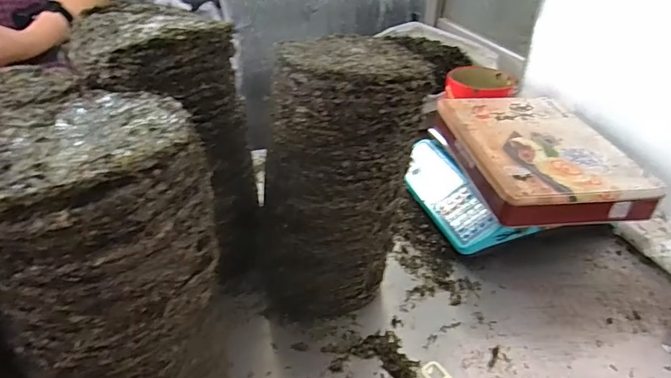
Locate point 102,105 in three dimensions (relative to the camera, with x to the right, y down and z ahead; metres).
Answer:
(-0.232, -0.083, 0.448)

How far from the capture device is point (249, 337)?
0.665 m

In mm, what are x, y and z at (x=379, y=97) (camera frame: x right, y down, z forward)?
(50, -103, 510)

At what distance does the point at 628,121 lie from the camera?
109.1cm

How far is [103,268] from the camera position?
1.144ft

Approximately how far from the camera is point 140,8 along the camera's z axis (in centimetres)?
63.8

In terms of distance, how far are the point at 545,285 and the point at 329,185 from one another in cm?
47.1

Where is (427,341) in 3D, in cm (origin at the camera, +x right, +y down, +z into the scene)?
(13.8, 22.7, 67.3)

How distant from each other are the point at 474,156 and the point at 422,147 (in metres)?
0.230

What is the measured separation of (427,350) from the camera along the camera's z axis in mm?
657

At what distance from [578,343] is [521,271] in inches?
6.07

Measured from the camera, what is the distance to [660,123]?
101.8cm

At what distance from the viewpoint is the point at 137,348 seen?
0.404 m

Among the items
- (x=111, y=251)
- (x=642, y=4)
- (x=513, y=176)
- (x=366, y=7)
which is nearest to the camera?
(x=111, y=251)

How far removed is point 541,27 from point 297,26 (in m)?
0.903

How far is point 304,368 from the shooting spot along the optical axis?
0.625m

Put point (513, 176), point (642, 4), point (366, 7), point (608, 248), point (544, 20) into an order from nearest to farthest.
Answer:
point (513, 176), point (608, 248), point (642, 4), point (544, 20), point (366, 7)

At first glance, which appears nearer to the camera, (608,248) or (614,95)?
(608,248)

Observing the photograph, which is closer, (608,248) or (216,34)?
(216,34)

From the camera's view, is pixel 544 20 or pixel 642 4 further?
pixel 544 20

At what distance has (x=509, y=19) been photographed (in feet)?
5.439

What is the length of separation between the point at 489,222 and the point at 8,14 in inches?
38.86

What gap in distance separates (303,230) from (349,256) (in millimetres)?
79
